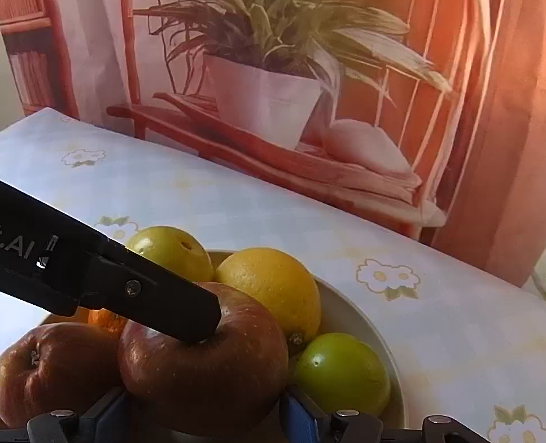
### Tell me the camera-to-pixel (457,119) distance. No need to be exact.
34 centimetres

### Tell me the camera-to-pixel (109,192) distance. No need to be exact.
34 centimetres

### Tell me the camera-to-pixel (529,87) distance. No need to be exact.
29 centimetres

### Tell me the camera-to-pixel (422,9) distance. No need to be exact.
30 centimetres

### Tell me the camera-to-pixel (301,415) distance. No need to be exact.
11 centimetres

